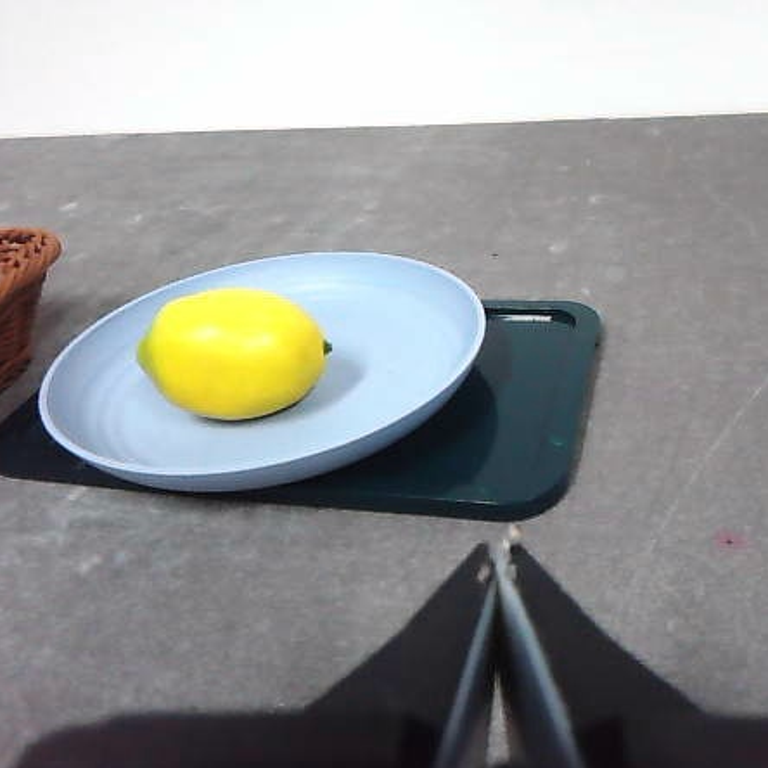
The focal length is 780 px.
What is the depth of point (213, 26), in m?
0.72
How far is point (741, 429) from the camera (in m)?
0.33
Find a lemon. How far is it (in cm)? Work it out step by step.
Pixel: (232, 353)
Endpoints: (137, 353), (324, 353)
Apparent size = 324 - 137 = 187 px
Actual size ≈ 7.6 cm
Depth = focal length * actual size / apparent size = 780 * 7.6 / 187 = 31.7 cm
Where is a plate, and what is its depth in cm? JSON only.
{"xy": [402, 320], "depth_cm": 40.0}
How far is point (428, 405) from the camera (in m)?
0.31
